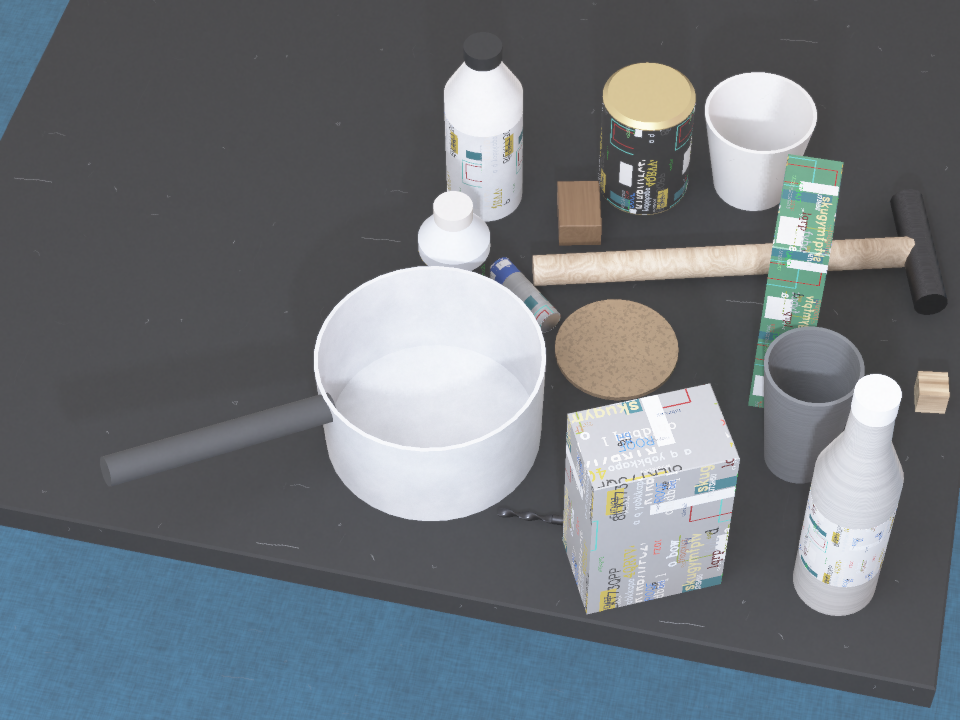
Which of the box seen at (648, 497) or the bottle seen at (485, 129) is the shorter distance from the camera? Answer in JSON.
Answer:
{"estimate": "box"}
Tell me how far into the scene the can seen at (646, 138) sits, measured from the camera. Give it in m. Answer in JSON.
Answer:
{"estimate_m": 1.70}
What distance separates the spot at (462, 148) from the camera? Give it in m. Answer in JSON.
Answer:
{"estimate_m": 1.71}
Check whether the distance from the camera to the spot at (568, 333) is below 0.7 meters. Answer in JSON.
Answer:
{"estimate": false}
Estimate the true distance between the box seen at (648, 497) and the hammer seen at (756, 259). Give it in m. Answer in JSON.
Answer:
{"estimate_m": 0.34}
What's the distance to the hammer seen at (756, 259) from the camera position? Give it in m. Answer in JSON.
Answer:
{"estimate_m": 1.72}
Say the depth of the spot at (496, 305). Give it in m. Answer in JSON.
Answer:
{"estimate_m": 1.63}
